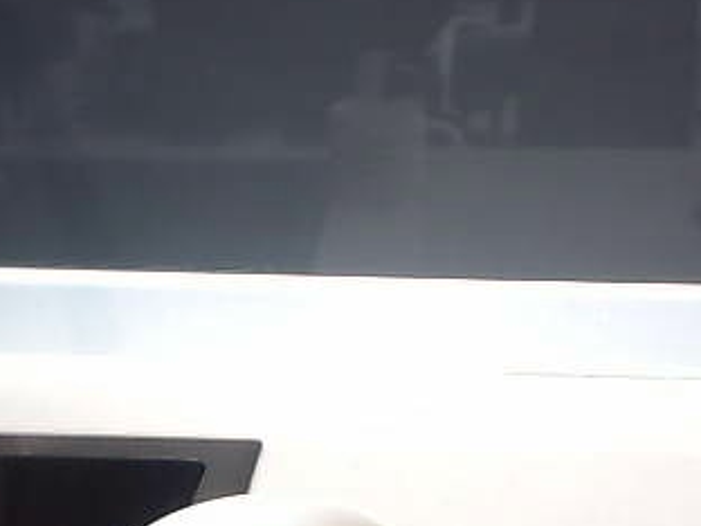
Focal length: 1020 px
1. How far does the spot at (10, 59) lie from the point of view of this shot? A rough figure will do. Answer in a sentence.
The depth is 605 mm.
2. Checking: how far is the spot at (221, 466) from the spot at (677, 32)? A rough figure will do. Tell me briefly.
About 348 mm, straight-line.
3. What is the distance between the camera and the spot at (73, 176)? A rough figure will do. Tell me briefly.
About 624 mm from the camera.
4. What's the camera's distance to the spot at (162, 140)? A rough figure will do. Answer in a sentence.
Its depth is about 614 mm.
5. Compute the depth of the spot at (221, 466) in camera coordinates. A rough figure will do. Tell me briefly.
506 mm.
6. How much distance lies between the spot at (174, 230) and the spot at (10, 59), point to point? A rough figure will do. Tell me briefly.
136 mm or so.
7. Range to the spot at (174, 230)? A rough figure will do. Tell me briefly.
631 mm or so.
8. Checking: how far is the spot at (677, 32) from my camera right now? A rough figure will do. Tell me briefly.
Estimated at 579 mm.
